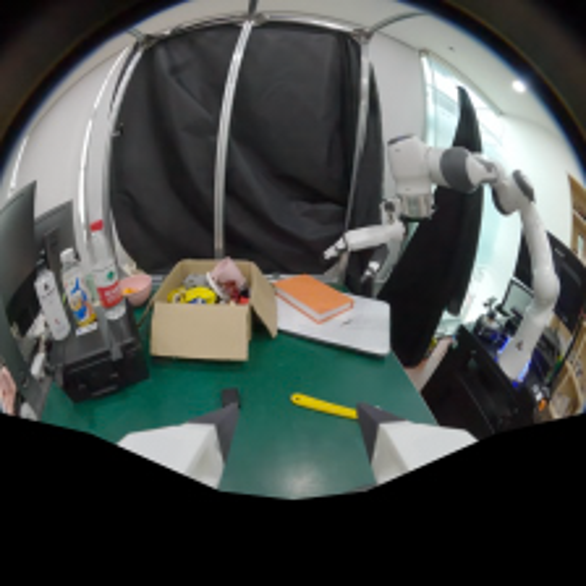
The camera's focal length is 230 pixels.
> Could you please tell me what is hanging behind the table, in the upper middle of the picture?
It is a large black curtain hung on a metal frame.
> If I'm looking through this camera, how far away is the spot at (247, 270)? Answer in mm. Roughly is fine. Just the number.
736
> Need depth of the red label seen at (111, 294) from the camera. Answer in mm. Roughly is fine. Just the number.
369
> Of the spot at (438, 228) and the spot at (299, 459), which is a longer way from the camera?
spot at (438, 228)
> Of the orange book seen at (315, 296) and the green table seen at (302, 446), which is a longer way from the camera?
orange book
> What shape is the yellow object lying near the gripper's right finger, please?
Long and thin
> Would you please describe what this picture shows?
A fisheye view from a gripper shows a work area with a filled cardboard box, bottles and other items, with a white robot arm on the right.
